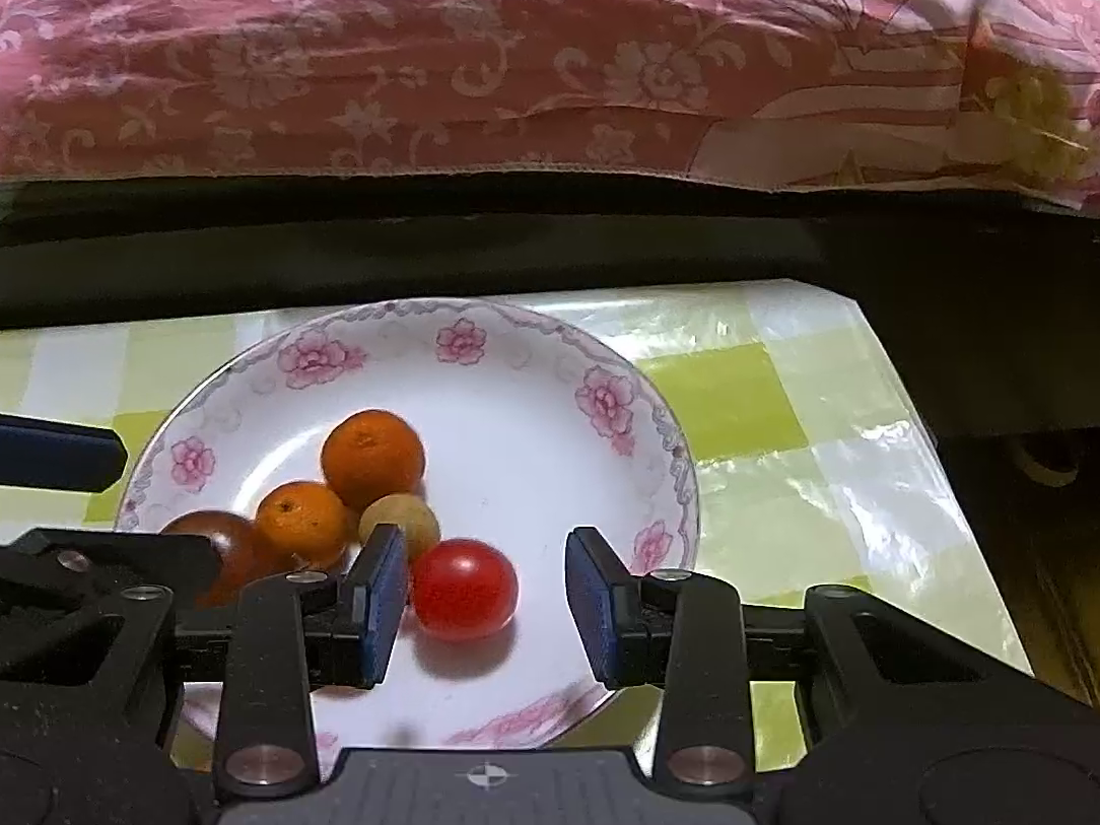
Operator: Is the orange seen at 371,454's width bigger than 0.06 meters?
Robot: No.
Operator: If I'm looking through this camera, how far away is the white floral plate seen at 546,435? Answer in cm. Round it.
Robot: 26 centimeters.
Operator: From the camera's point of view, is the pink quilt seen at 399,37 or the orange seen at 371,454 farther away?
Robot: The pink quilt.
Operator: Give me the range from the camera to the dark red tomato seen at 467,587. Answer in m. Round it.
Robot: 0.20 meters.
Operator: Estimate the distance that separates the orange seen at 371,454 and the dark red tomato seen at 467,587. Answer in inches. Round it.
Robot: 2 inches.
